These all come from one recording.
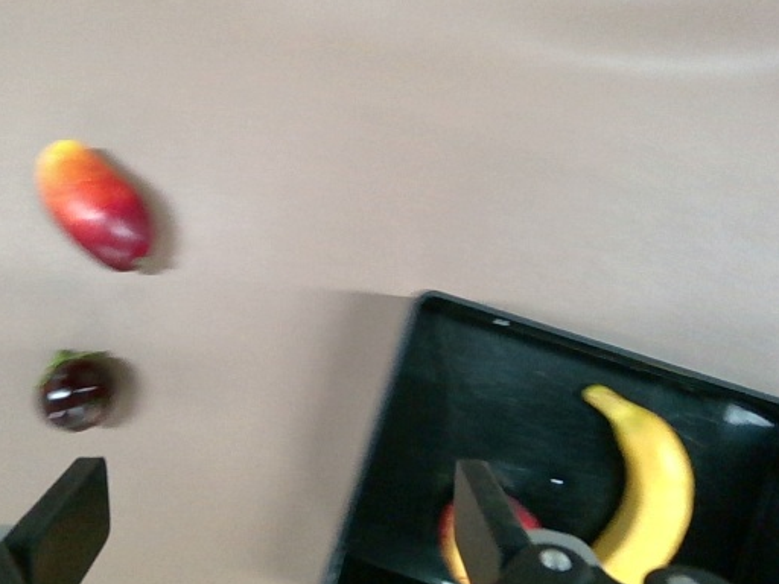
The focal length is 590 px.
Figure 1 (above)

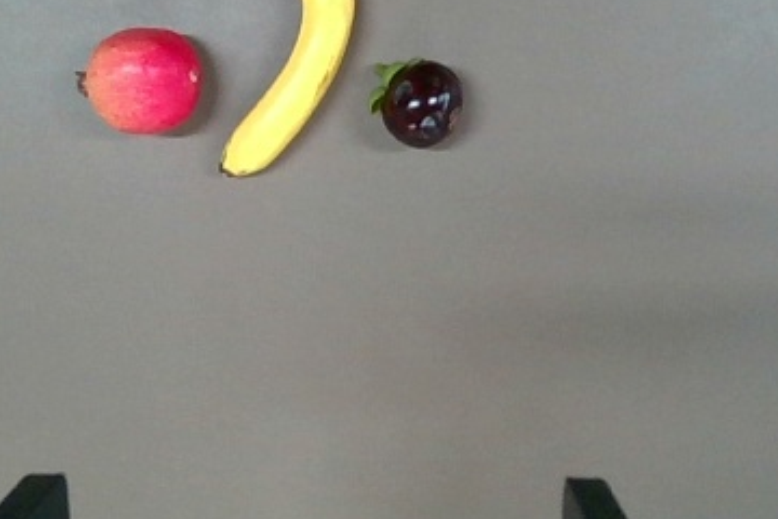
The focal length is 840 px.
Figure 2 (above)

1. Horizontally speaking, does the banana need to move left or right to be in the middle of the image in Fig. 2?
right
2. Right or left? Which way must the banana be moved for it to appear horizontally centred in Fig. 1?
left
